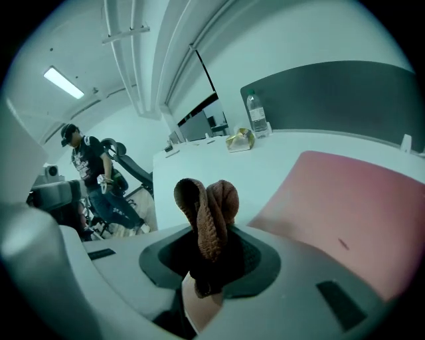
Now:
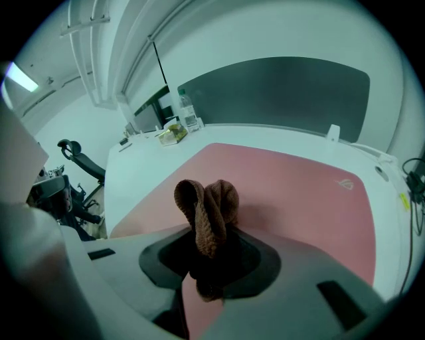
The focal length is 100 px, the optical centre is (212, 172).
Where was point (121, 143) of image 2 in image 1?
[166, 150]
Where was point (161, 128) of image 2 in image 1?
[212, 135]
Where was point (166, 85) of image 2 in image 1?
[214, 92]
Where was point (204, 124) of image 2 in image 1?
[273, 130]
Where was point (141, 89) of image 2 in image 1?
[186, 100]
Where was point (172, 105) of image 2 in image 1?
[217, 115]
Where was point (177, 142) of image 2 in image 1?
[250, 148]
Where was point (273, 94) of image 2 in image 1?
[354, 100]
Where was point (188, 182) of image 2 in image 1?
on the gripper
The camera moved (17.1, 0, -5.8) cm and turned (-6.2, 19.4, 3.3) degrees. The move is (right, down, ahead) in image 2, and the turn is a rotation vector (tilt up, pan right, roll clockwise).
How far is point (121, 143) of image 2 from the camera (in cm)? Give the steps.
Match in image 1: (166, 150)
Lens distortion: too large to triangulate
Depth by eye ≈ 117.1 cm
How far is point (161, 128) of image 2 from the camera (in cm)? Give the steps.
Match in image 1: (212, 135)
Lens distortion: too large to triangulate
Depth by eye ≈ 83.9 cm
